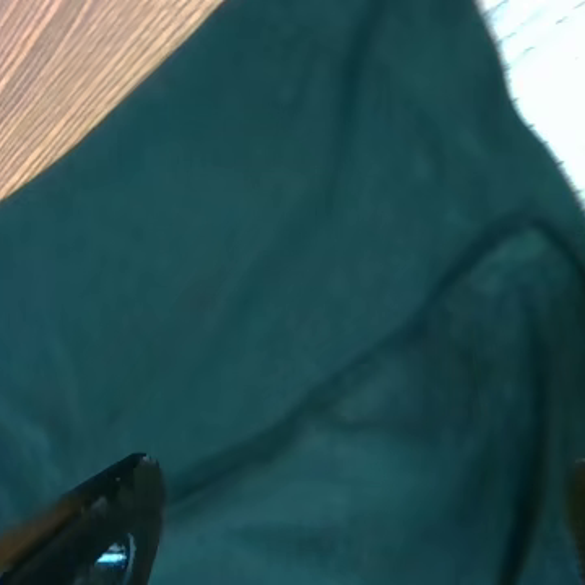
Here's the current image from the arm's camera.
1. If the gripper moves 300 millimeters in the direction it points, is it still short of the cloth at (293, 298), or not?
No
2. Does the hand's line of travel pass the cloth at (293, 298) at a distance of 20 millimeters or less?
No
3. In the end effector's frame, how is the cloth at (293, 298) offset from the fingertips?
31 millimeters left, 28 millimeters down and 137 millimeters forward
